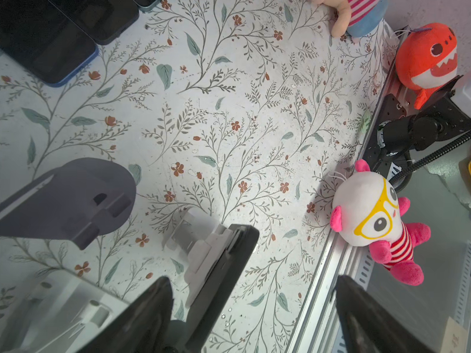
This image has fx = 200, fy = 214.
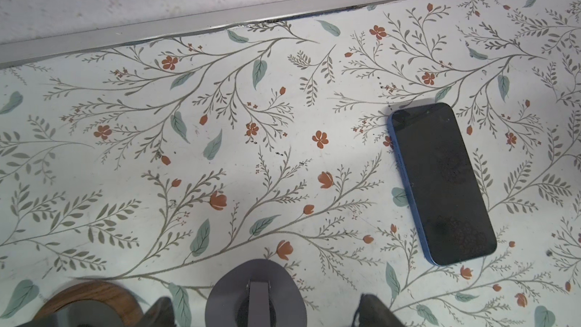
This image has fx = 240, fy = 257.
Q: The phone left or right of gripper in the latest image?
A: Right.
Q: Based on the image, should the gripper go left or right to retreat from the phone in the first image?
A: Right.
